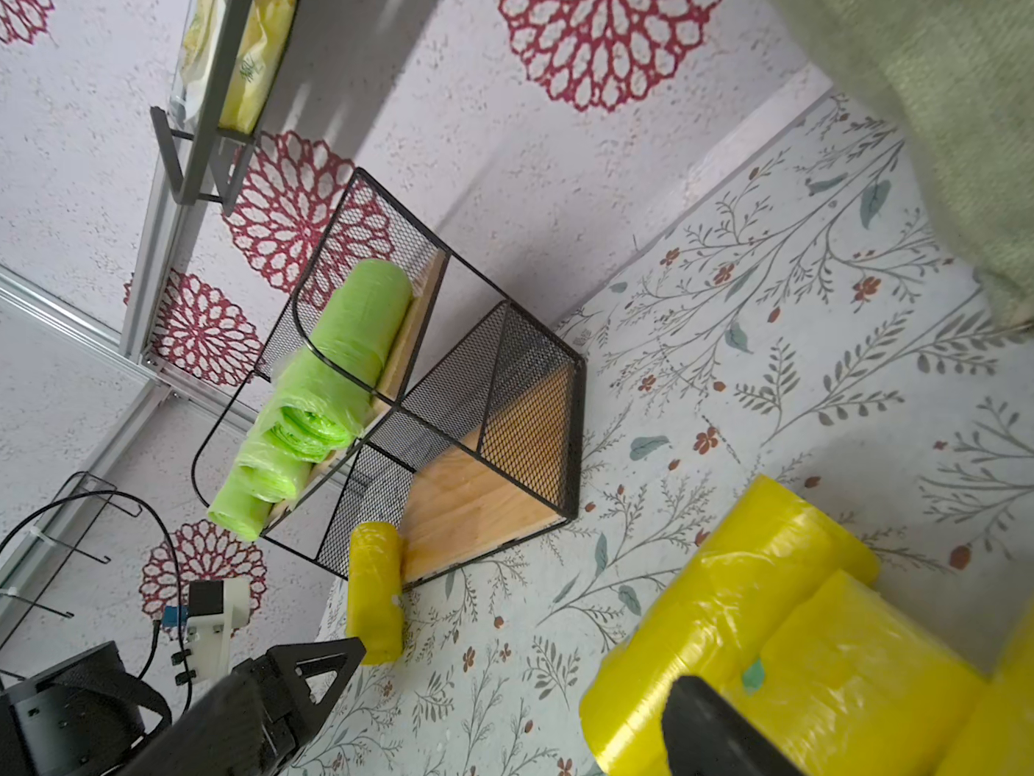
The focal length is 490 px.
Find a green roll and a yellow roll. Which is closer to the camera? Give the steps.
Green roll: pixel (237, 513), depth ~ 47.1 cm
Yellow roll: pixel (776, 546), depth ~ 19.3 cm
Compare the depths: 19.3 < 47.1
Closer to the camera: yellow roll
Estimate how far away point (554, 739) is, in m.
0.29
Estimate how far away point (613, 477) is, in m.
0.36
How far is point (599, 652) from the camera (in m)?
0.30
